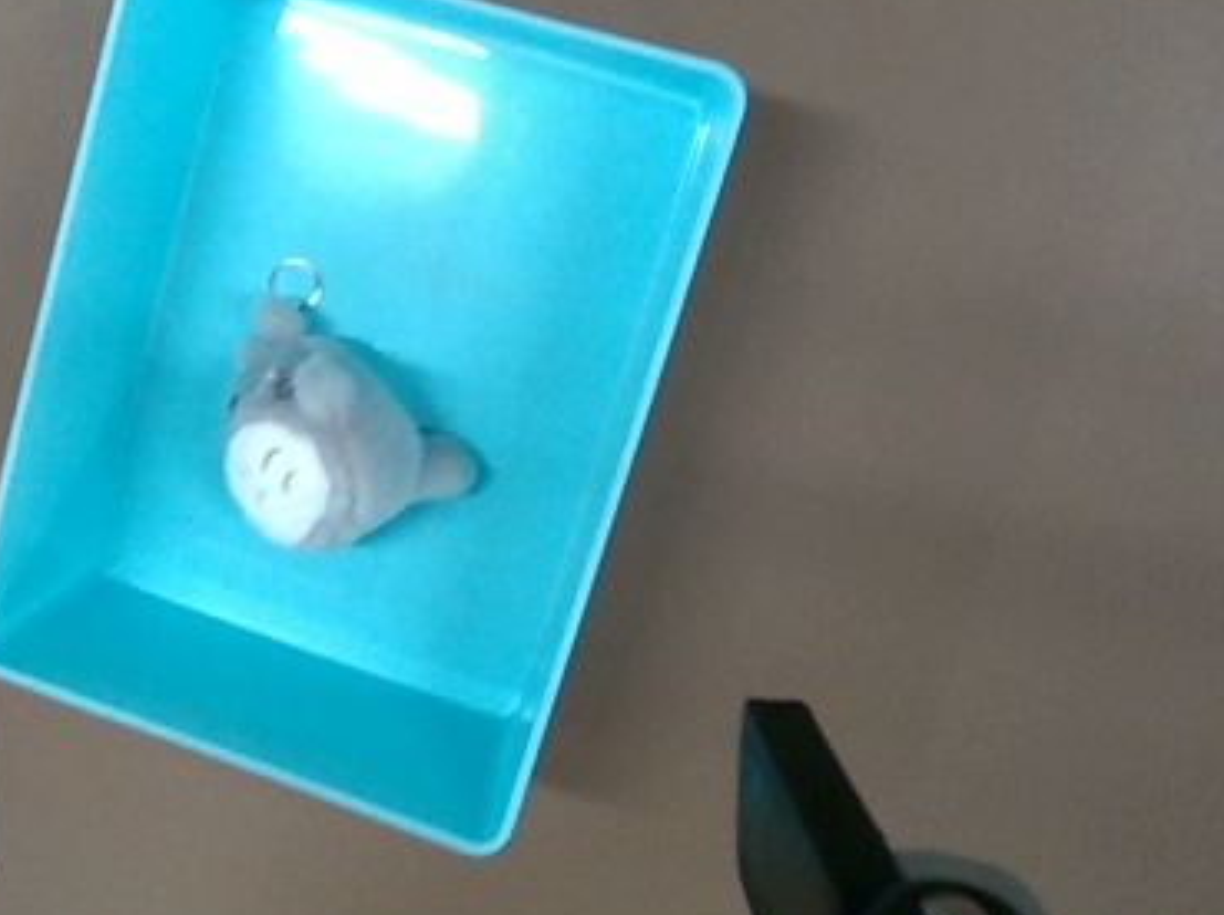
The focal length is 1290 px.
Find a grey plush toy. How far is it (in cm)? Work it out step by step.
Pixel: (323, 452)
Opposite edges: (255, 523), (377, 379)
Apparent span = √((377 − 255)² + (523 − 379)²) = 189 px
Actual span ≈ 8.1 cm
Distance from the camera = focal length × actual span / apparent span = 1290 × 8.1 / 189 = 55.3 cm
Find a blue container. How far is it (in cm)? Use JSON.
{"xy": [492, 174], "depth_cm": 58.0}
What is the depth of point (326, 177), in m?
0.59
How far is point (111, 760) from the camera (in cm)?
64.8
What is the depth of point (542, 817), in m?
0.61
